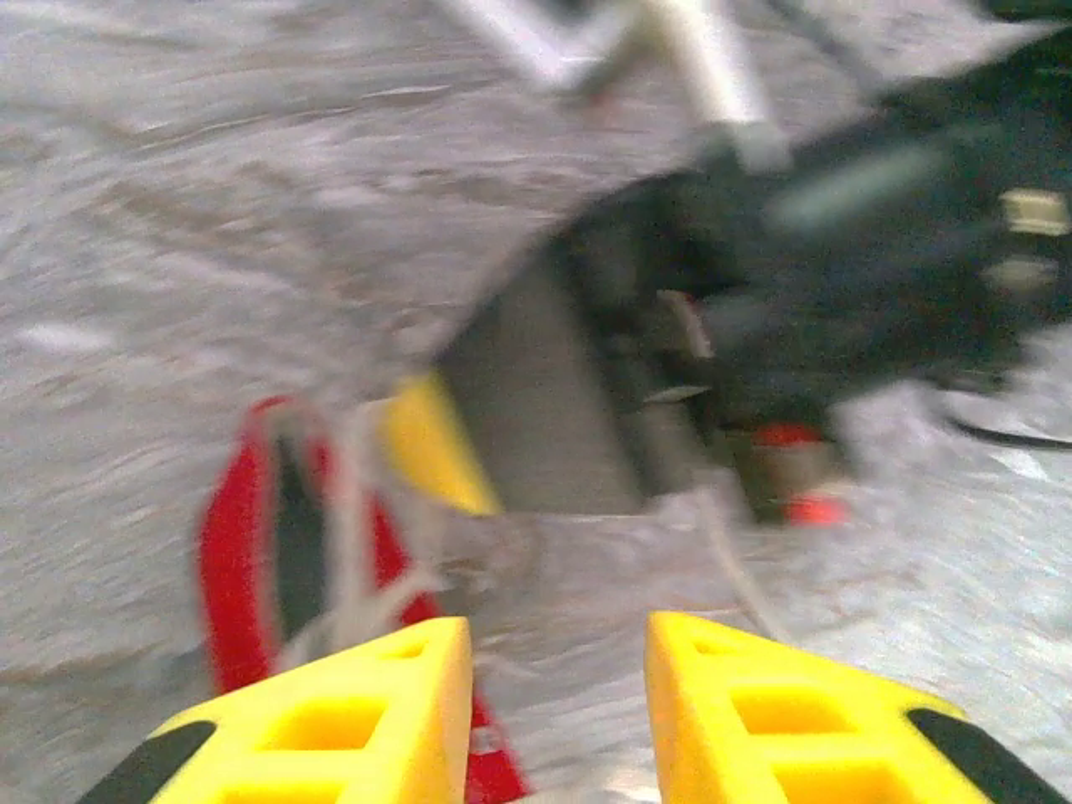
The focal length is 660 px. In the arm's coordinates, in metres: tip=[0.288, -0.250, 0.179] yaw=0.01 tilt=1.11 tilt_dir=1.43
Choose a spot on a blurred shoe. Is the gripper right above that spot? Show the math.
Blurred shoe: pixel (235, 553)
Spot straight below the gripper: (415, 785)
Error right in the image ≈ -0.066 m
Error up in the image ≈ 0.053 m
Image right, in the arm's axes = (cos(yaw), sin(yaw)) = (cos(0.01), sin(0.01)) = (1.000, 0.010)
Image up, in the arm's axes = (-sin(yaw), cos(yaw)) = (-0.010, 1.000)
Move = error right * image right + error up * image up = -0.066 * (1.000, 0.010) + 0.053 * (-0.010, 1.000) = (-0.067, 0.052) m
Goal = tip + move = (0.288, -0.250) + (-0.067, 0.052) = (0.221, -0.198) m
Length of the move = sqrt((-0.067)^2 + 0.052^2) = 0.085 m
Lined up (within 0.02 m)? 0.085 >= 0.02, so no
